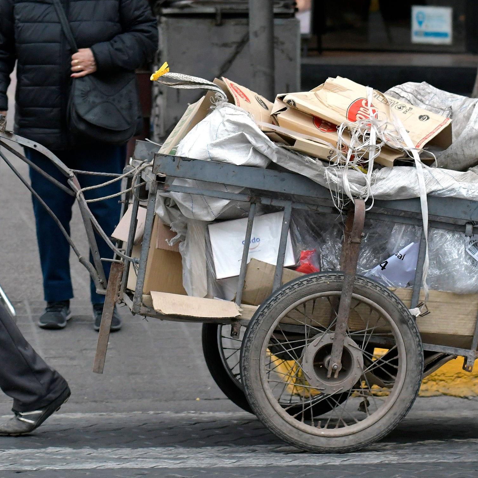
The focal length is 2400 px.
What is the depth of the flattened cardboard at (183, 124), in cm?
890.6
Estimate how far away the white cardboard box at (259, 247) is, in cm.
857.8
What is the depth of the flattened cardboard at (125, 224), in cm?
946.9
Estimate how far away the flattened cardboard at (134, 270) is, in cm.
917.2
